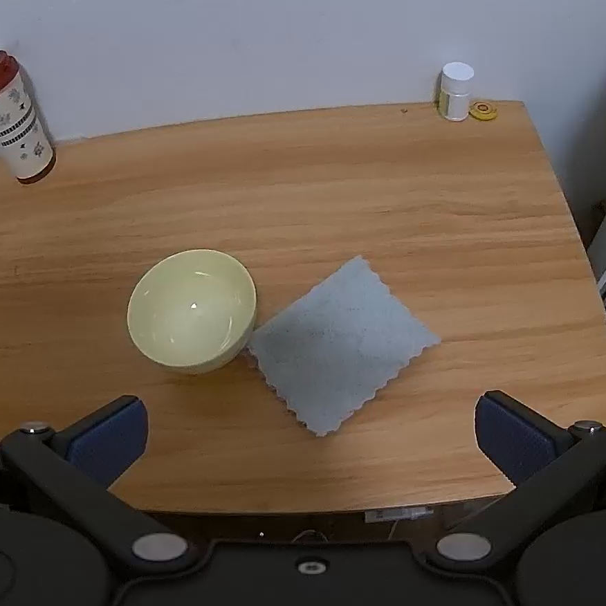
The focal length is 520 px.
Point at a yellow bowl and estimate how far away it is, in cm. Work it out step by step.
Position in the image: (191, 311)
Endpoints: (167, 368), (219, 251)
Size in the image = sqrt((219 - 167)^2 + (368 - 251)^2) = 128 px
Real size ≈ 11.4 cm
Depth = focal length * real size / size in the image = 520 * 11.4 / 128 = 46.3 cm
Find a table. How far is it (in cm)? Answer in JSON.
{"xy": [389, 189], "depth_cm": 56.8}
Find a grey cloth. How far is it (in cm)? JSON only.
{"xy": [344, 344], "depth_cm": 45.5}
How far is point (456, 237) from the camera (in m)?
0.525
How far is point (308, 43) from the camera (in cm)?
56.4
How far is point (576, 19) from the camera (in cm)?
51.3
